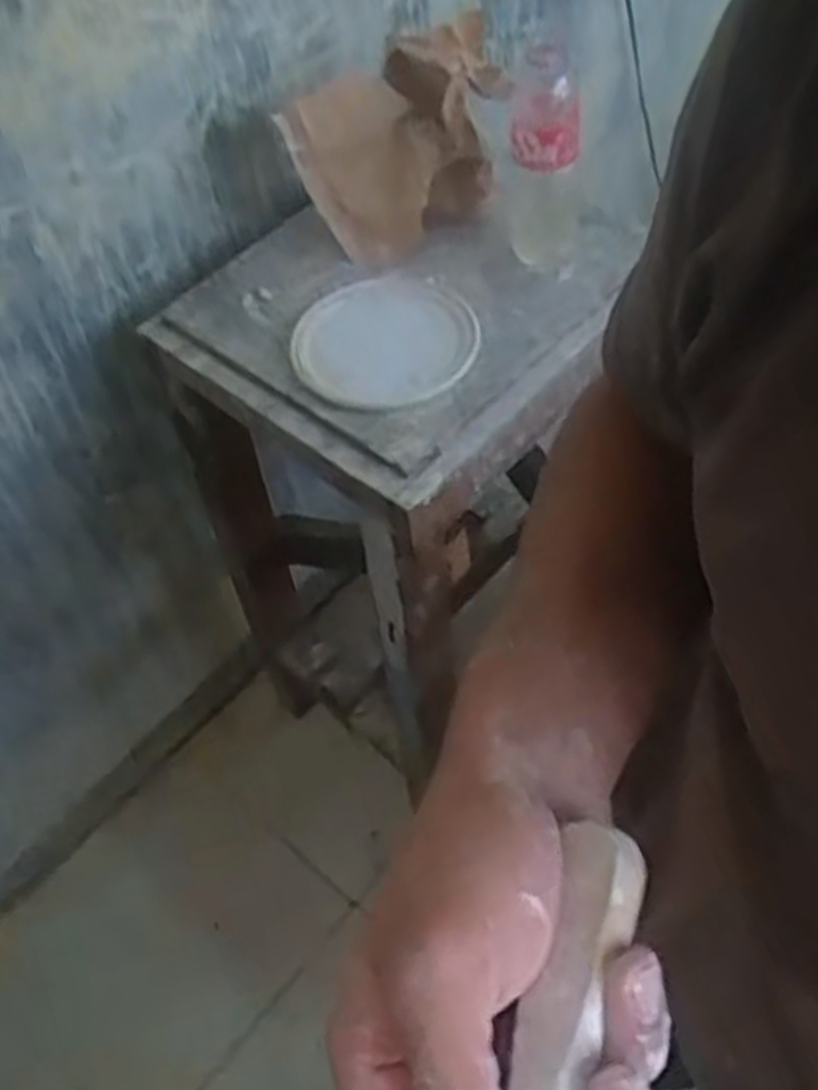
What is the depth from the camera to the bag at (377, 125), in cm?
104.1
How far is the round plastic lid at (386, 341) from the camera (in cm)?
96.8
